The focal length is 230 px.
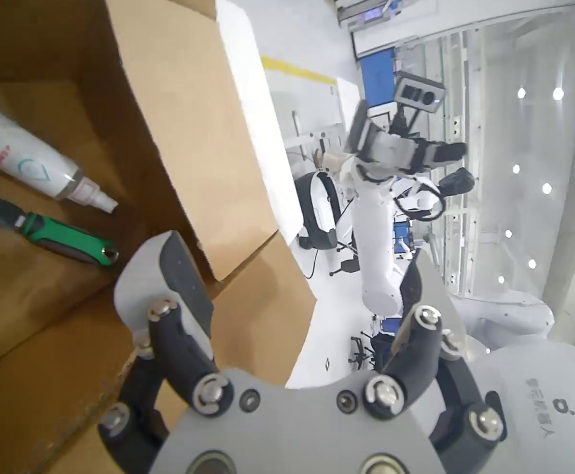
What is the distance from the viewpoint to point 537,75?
367.5cm

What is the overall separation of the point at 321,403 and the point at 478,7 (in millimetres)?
5812

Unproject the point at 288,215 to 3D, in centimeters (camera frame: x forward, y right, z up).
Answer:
(71.3, 0.4, 6.7)

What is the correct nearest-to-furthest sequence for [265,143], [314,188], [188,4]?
[188,4]
[265,143]
[314,188]

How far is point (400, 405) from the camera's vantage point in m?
0.053

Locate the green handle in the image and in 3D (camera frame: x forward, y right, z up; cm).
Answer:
(65, 237), at (21.2, -20.6, 0.0)

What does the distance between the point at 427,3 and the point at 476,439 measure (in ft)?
19.736

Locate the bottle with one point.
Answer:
(27, 153)

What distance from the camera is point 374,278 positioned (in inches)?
20.08

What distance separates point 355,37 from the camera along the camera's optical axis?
15.213 ft

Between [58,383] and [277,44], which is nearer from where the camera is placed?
[58,383]

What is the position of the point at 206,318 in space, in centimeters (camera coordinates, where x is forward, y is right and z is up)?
(10.2, -3.6, -3.6)

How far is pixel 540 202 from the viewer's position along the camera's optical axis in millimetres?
4292

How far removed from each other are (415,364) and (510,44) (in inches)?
277.03

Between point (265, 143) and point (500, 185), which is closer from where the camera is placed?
point (265, 143)

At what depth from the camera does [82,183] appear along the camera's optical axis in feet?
0.722

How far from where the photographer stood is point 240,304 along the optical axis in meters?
0.221

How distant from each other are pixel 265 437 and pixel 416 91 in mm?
395

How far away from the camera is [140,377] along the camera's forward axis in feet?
0.249

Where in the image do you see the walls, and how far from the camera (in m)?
[165,104], 0.173 m
